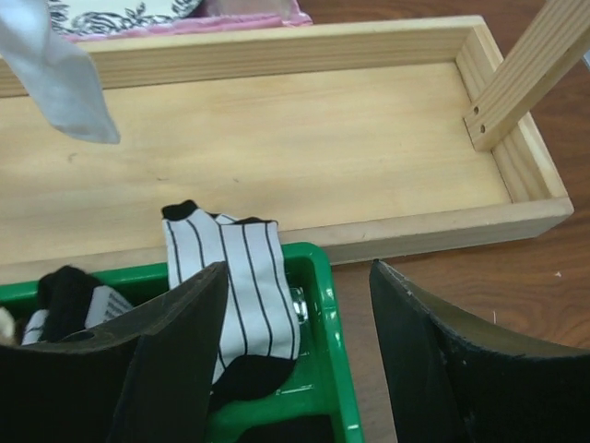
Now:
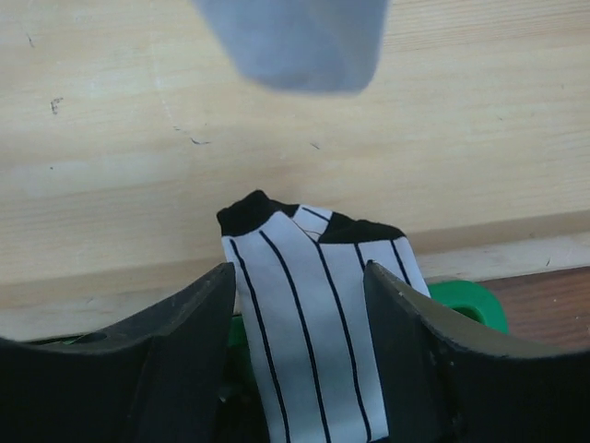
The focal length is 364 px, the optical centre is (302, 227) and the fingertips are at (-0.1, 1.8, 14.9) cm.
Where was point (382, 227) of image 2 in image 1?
[262, 218]
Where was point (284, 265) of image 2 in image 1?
[197, 235]
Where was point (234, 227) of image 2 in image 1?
[171, 215]
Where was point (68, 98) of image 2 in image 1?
[80, 153]
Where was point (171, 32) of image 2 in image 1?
[150, 118]
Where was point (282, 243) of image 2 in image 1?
[198, 223]
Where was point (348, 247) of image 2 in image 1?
[238, 227]
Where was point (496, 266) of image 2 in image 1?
[330, 238]
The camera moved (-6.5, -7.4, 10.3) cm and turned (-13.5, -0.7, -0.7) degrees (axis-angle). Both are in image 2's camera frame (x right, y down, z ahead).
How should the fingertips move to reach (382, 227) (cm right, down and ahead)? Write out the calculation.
Same point in image 1: (262, 218)
Lens distortion: small
With the camera's turn undone = (262, 218) rotated by (13.5, 0.7, 0.7) degrees = (266, 130)
Disparity in x = 266 - 382 = -116 px
Pixels from centre = 266 - 302 = -36 px
Depth = (focal length × move right - pixels from centre × move ahead) / disparity = (364 × (-6.5) - (-36) × 10.3) / (-116) = (-2366 - (-370.8)) / (-116) = -1995.2 / (-116) = 17.2 cm
Right of the camera = (x - centre x) × depth / focal length = (382 - 302) × 17.2 / 364 = 3.8 cm
Down from the camera = (y - centre y) × depth / focal length = (227 - 227) × 17.2 / 364 = 0.0 cm
From the fingertips = (right, down, depth) - fingertips = (3.8, 0.0, 17.2) - (-0.1, 1.8, 14.9) = (3.9, -1.8, 2.3) cm
Would closing now pinch that exact spot? no
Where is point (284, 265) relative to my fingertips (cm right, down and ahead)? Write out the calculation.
Same point in image 1: (197, 235)
Lens distortion: small
With the camera's turn undone = (197, 235) rotated by (13.5, 0.7, 0.7) degrees = (200, 147)
Disparity in y = 147 - 265 = -118 px
Pixels from centre = 147 - 227 = -80 px
Depth = (focal length × move down - pixels from centre × move ahead) / disparity = (364 × (-7.4) - (-80) × 10.3) / (-118) = (-2693.6 - (-824)) / (-118) = -1869.6 / (-118) = 15.8 cm
Right of the camera = (x - centre x) × depth / focal length = (284 - 302) × 15.8 / 364 = -0.8 cm
Down from the camera = (y - centre y) × depth / focal length = (265 - 227) × 15.8 / 364 = 1.6 cm
From the fingertips = (right, down, depth) - fingertips = (-0.8, 1.6, 15.8) - (-0.1, 1.8, 14.9) = (-0.7, -0.2, 0.9) cm
Would closing now pinch that exact spot? maybe
